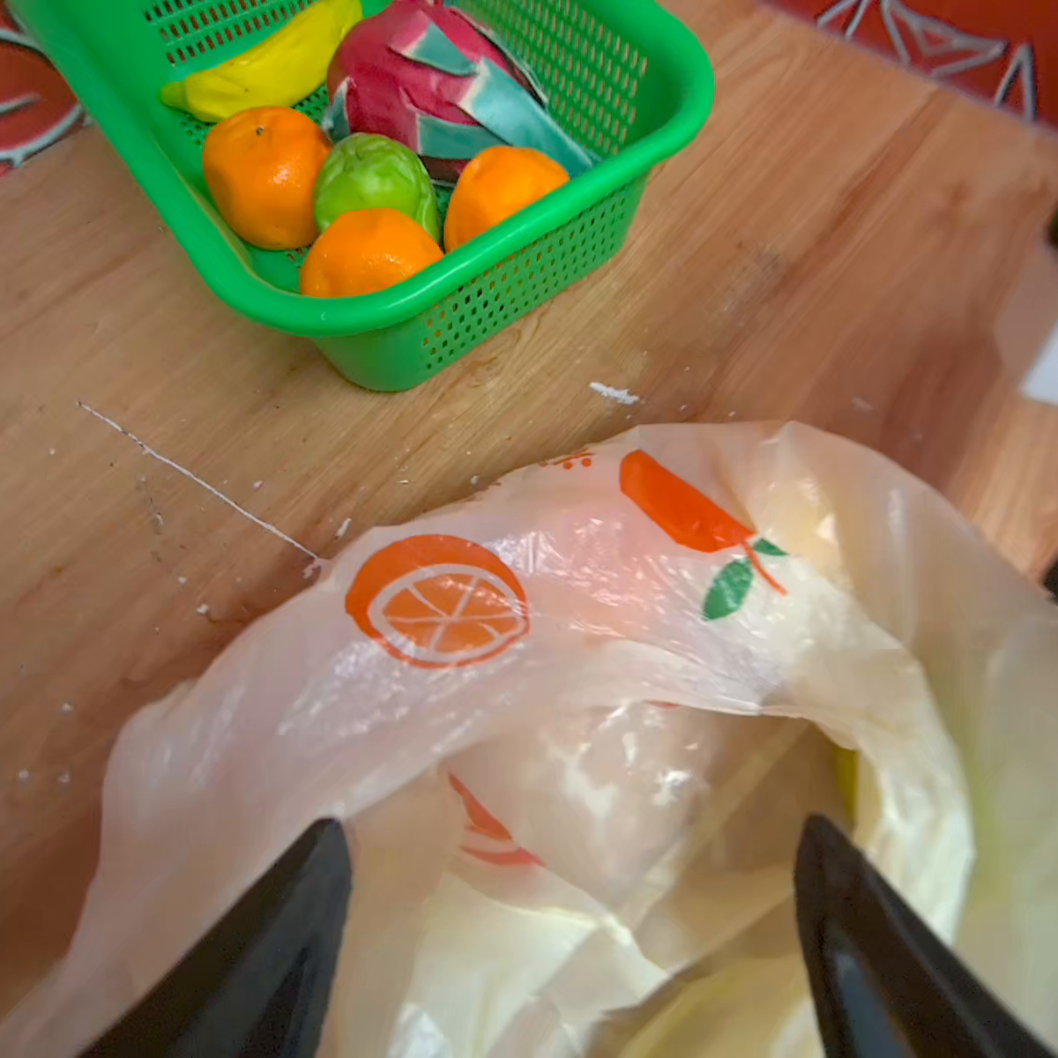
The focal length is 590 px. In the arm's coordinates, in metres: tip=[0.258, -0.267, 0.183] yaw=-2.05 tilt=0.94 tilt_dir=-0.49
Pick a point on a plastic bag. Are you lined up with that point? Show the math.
Plastic bag: at (564, 681)
Going straight down, the gripper lands at: (558, 844)
Gap right in the image ≈ 0.001 m
Gap up in the image ≈ 0.044 m
Image right, in the arm's axes = (cos(yaw), sin(yaw)) = (cos(-2.05), sin(-2.05)) = (-0.461, -0.887)
Image up, in the arm's axes = (-sin(yaw), cos(yaw)) = (0.887, -0.461)
Move = gap right * image right + gap up * image up = 0.001 * (-0.461, -0.887) + 0.044 * (0.887, -0.461) = (0.039, -0.021) m
Goal = tip + move = (0.258, -0.267) + (0.039, -0.021) = (0.297, -0.288) m
Length of the move = sqrt(0.039^2 + (-0.021)^2) = 0.044 m
Lined up (within 0.02 m)? 0.044 >= 0.02, so no
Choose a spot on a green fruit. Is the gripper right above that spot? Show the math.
Green fruit: at (370, 174)
Going straight down, the gripper lands at: (558, 844)
Gap right in the image ≈ -0.096 m
Gap up in the image ≈ 0.283 m
Image right, in the arm's axes = (cos(yaw), sin(yaw)) = (cos(-2.05), sin(-2.05)) = (-0.461, -0.887)
Image up, in the arm's axes = (-sin(yaw), cos(yaw)) = (0.887, -0.461)
Move = gap right * image right + gap up * image up = -0.096 * (-0.461, -0.887) + 0.283 * (0.887, -0.461) = (0.295, -0.045) m
Goal = tip + move = (0.258, -0.267) + (0.295, -0.045) = (0.553, -0.312) m
Length of the move = sqrt(0.295^2 + (-0.045)^2) = 0.298 m
Lined up (within 0.02 m)? 0.298 >= 0.02, so no
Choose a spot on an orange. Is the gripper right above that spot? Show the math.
Orange: at (264, 148)
Going straight down, the gripper lands at: (558, 844)
Gap right in the image ≈ -0.163 m
Gap up in the image ≈ 0.321 m
Image right, in the arm's axes = (cos(yaw), sin(yaw)) = (cos(-2.05), sin(-2.05)) = (-0.461, -0.887)
Image up, in the arm's axes = (-sin(yaw), cos(yaw)) = (0.887, -0.461)
Move = gap right * image right + gap up * image up = -0.163 * (-0.461, -0.887) + 0.321 * (0.887, -0.461) = (0.360, -0.003) m
Goal = tip + move = (0.258, -0.267) + (0.360, -0.003) = (0.618, -0.270) m
Length of the move = sqrt(0.360^2 + (-0.003)^2) = 0.360 m
Lined up (within 0.02 m)? 0.360 >= 0.02, so no
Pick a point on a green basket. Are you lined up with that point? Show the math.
Green basket: at (622, 68)
Going straight down, the gripper lands at: (558, 844)
Gap right in the image ≈ 0.036 m
Gap up in the image ≈ 0.365 m
Image right, in the arm's axes = (cos(yaw), sin(yaw)) = (cos(-2.05), sin(-2.05)) = (-0.461, -0.887)
Image up, in the arm's axes = (-sin(yaw), cos(yaw)) = (0.887, -0.461)
Move = gap right * image right + gap up * image up = 0.036 * (-0.461, -0.887) + 0.365 * (0.887, -0.461) = (0.307, -0.200) m
Goal = tip + move = (0.258, -0.267) + (0.307, -0.200) = (0.565, -0.467) m
Length of the move = sqrt(0.307^2 + (-0.200)^2) = 0.366 m
Lined up (within 0.02 m)? 0.366 >= 0.02, so no
